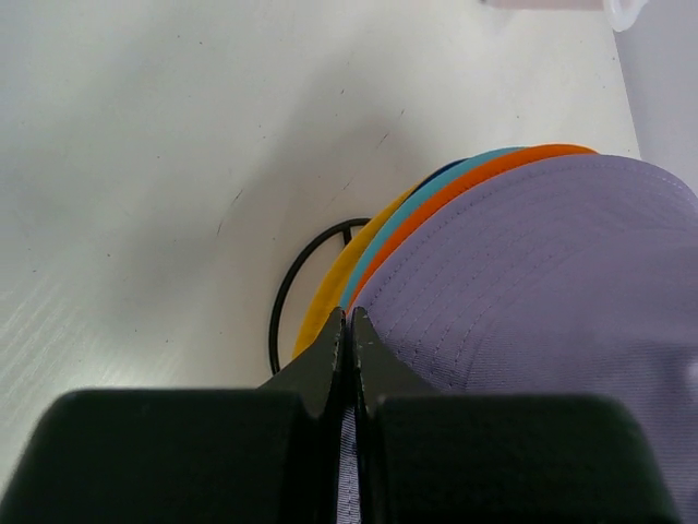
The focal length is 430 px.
<question>the depth at the point at x=394, y=104? Give it in metres. No need to be exact.</question>
<answer>0.30 meters</answer>
<question>the depth at the point at x=346, y=347? Give it in metres. No need to be exact.</question>
<answer>0.11 meters</answer>
<question>the depth at the point at x=332, y=66? Give it in metres. No need to be exact.</question>
<answer>0.26 meters</answer>
<question>the depth at the point at x=444, y=263? Give it in metres. No need to be exact.</question>
<answer>0.15 meters</answer>
<question>the depth at the point at x=92, y=334? Give it in metres. No need to be exact.</question>
<answer>0.19 meters</answer>
<question>the depth at the point at x=59, y=321? Give it in metres. No need to be exact.</question>
<answer>0.18 meters</answer>
